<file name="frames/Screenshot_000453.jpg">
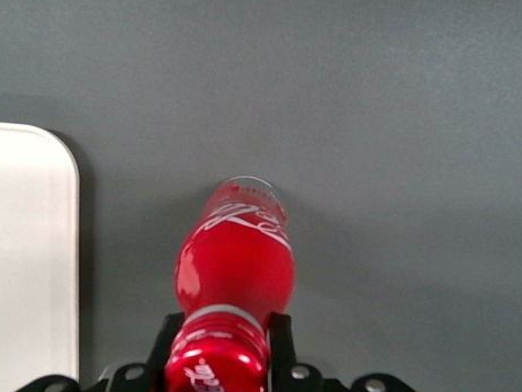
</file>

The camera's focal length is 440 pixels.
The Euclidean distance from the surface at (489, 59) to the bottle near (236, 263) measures 21.3cm.
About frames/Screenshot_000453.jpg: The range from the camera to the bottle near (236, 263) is 16.9cm.
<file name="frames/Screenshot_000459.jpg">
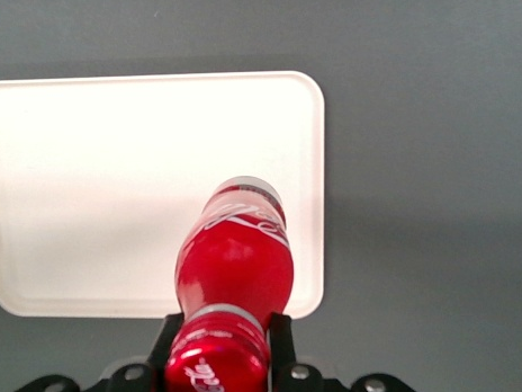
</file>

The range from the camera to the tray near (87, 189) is 47.3cm.
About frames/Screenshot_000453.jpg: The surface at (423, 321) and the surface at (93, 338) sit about 23.2cm from each other.
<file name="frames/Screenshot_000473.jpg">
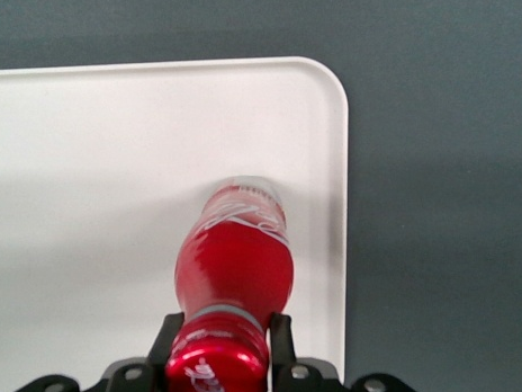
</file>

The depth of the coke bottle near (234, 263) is 16.7cm.
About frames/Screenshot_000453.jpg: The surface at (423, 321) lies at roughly 30.3cm from the camera.
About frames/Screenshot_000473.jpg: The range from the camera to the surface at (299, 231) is 30.5cm.
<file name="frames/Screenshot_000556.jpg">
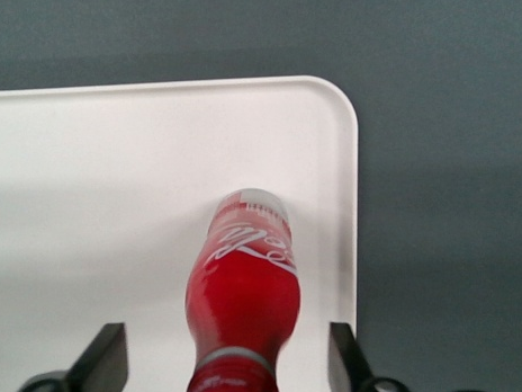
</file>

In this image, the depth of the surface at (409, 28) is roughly 26.8cm.
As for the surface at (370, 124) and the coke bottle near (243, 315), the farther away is the surface at (370, 124).
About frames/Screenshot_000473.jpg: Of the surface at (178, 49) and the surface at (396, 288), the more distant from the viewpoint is the surface at (396, 288).
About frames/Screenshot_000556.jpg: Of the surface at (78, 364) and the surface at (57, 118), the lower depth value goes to the surface at (78, 364).
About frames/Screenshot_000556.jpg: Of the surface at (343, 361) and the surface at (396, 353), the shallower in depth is the surface at (343, 361).
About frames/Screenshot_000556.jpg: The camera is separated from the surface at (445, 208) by 29.6cm.
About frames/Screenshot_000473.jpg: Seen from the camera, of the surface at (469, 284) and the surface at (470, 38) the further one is the surface at (469, 284).
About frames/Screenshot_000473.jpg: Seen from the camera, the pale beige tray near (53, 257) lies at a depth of 30.4cm.
